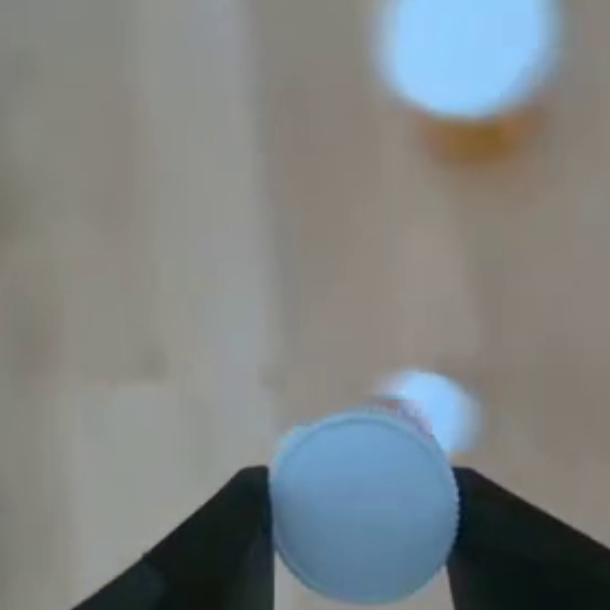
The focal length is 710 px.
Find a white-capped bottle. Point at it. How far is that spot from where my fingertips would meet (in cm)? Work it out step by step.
Where the fingertips would meet: at (363, 504), depth ≈ 11.0 cm
White-capped bottle: at (363, 505), depth ≈ 10.0 cm
Ahead = object depth - fingertip depth = 10.0 - 11.0 = -1.0 cm
Right of the fingertips ≈ -0.1 cm
Down from the fingertips ≈ -0.1 cm
Straight-line distance = √(ahead² + right² + down²) = √((-1.0)² + (-0.1)² + (-0.1)²) = 1.0 cm
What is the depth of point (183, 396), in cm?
28.5
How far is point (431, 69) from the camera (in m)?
0.191
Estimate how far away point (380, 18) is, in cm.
26.0
